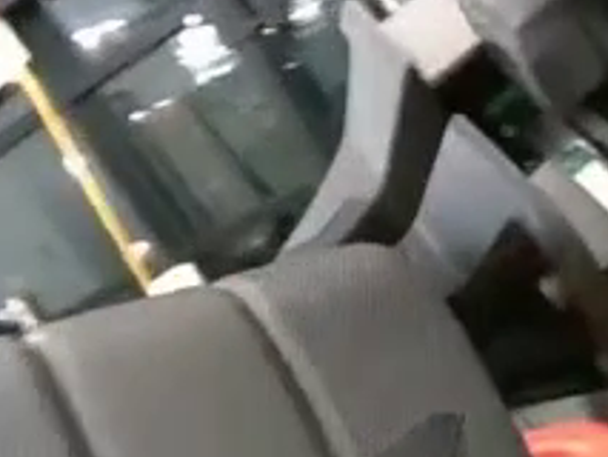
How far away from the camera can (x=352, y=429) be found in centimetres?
11.8

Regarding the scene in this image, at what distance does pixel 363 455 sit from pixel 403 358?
17mm

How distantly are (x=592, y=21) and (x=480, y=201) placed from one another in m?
0.032

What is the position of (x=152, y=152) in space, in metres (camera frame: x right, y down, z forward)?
(-0.534, -0.275, 3.700)

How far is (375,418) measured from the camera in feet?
0.391

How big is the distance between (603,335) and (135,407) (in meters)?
0.064

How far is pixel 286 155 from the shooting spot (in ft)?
11.806

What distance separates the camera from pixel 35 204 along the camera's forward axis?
3.890 metres

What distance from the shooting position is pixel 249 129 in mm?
3593

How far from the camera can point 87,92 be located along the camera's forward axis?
362.9 centimetres

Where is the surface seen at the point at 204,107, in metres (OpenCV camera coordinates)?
(-0.338, -0.438, 3.596)

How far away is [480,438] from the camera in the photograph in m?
0.119

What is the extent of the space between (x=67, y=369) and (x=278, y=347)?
0.083 feet

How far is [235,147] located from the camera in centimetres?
363.2

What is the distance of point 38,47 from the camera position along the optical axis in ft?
11.799

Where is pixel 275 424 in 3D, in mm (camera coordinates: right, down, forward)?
(-3, 24, 116)

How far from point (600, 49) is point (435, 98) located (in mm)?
30
